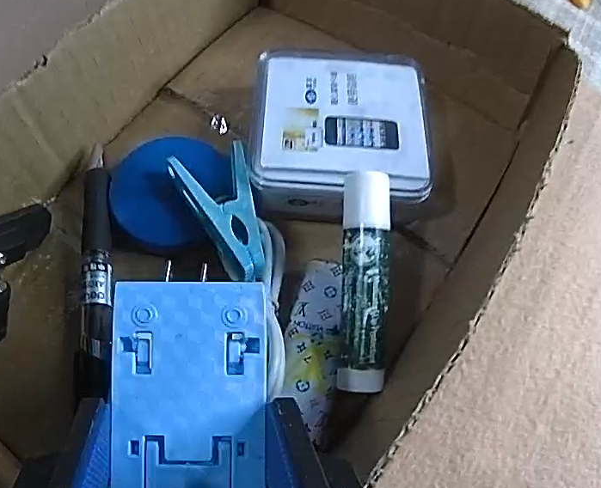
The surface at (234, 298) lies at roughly 4.8 in from the camera.
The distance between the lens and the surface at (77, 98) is 7.8 in.
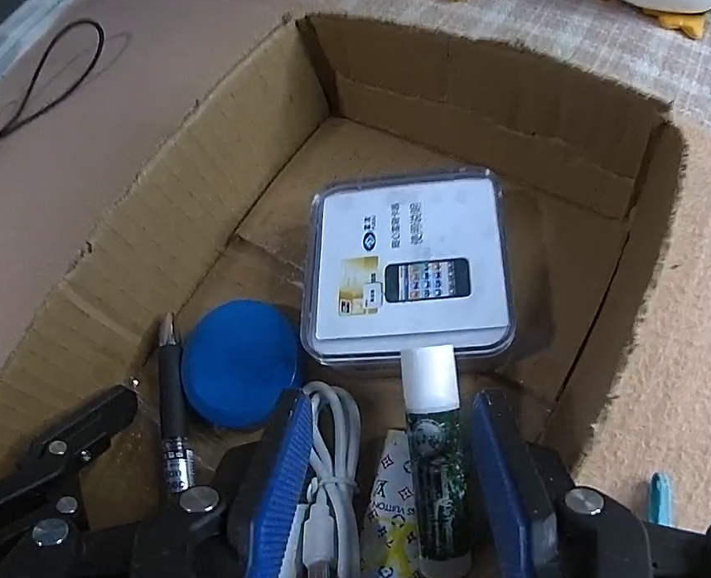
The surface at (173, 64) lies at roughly 12.3 in from the camera.
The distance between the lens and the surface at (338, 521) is 5.7 in.
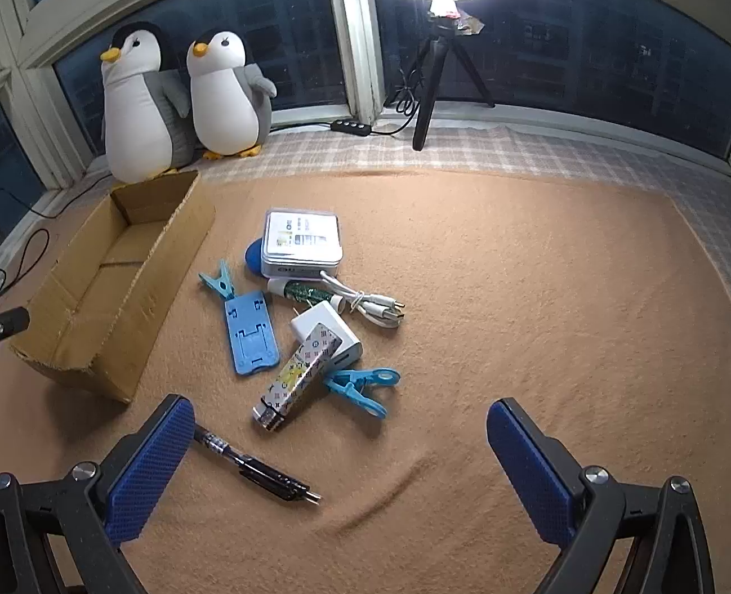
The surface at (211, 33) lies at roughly 14.2 in from the camera.
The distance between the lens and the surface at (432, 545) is 6.6 in.
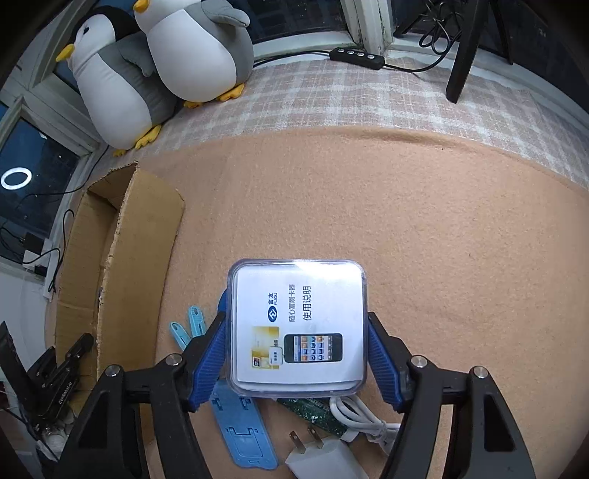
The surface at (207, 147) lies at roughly 8.2 in from the camera.
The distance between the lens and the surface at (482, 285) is 4.2 in.
